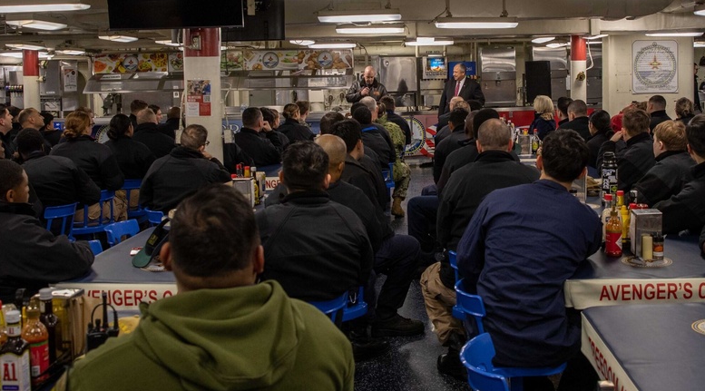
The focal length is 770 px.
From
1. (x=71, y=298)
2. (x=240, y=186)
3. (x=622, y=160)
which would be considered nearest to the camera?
(x=71, y=298)

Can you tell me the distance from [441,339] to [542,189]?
1647 millimetres

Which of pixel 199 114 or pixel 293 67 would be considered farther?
pixel 293 67

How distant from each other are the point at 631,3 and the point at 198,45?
7458mm

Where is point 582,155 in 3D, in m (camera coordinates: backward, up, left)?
(-3.37, 0.18, -1.01)

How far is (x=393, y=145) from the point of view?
8.67 meters

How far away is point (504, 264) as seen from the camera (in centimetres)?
319

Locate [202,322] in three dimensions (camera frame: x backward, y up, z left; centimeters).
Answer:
(-151, -24, 29)

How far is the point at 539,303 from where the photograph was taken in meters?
3.08

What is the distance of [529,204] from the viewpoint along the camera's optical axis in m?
3.24

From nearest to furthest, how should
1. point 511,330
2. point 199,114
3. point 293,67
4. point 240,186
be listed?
point 511,330 → point 240,186 → point 199,114 → point 293,67

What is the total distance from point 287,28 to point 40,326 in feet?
41.8

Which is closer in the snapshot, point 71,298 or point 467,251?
point 71,298

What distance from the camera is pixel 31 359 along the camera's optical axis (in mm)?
2332

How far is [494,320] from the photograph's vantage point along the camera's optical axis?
314 centimetres

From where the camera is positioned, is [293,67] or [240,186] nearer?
[240,186]

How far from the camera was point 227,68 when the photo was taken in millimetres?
17453

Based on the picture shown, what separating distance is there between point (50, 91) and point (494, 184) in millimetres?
19484

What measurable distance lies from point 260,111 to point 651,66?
10488mm

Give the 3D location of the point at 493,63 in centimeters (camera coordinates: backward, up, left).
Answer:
(-1913, 329, -351)

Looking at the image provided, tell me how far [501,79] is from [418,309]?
46.6 ft

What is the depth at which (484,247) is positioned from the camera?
3404mm

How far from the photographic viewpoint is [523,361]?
305 centimetres
